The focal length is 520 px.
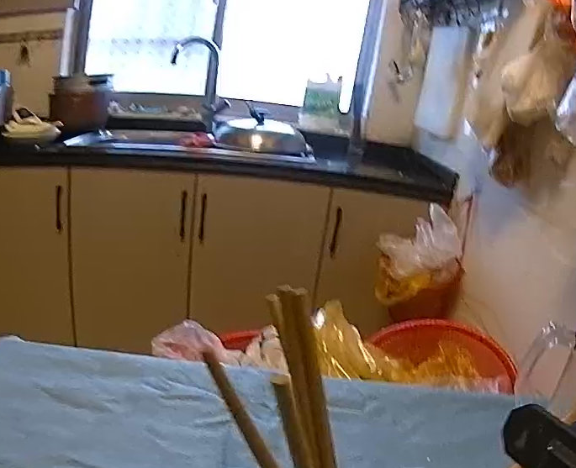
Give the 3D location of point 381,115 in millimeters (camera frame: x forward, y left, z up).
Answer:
(1855, -332, 445)

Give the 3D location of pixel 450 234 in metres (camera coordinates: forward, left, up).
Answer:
(1.184, -0.380, 0.008)

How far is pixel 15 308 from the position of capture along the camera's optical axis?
4.835ft

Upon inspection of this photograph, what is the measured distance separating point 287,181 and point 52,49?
3.704 feet

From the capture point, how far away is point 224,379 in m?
0.168

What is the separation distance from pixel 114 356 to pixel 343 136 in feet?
4.934

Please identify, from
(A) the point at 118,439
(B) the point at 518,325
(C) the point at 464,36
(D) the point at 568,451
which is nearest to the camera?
(D) the point at 568,451

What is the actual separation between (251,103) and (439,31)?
741mm

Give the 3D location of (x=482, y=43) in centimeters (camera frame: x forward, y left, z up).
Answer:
(123.0, -48.7, 52.4)

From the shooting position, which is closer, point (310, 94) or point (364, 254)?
point (364, 254)

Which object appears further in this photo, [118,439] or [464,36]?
[464,36]

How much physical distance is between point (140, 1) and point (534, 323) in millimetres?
1818

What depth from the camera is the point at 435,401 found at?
517mm

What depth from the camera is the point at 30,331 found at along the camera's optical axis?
4.921 feet

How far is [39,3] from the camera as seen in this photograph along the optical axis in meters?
1.695

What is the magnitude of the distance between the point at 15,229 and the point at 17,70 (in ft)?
2.499

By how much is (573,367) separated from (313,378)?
35.6 centimetres

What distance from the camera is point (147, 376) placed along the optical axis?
1.614ft

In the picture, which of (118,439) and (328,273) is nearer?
(118,439)

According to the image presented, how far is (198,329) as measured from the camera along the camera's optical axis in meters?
0.903

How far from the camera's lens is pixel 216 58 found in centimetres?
182.7

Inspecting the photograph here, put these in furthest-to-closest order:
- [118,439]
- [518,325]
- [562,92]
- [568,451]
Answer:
[518,325] → [562,92] → [118,439] → [568,451]

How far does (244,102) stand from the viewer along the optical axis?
1.927 metres
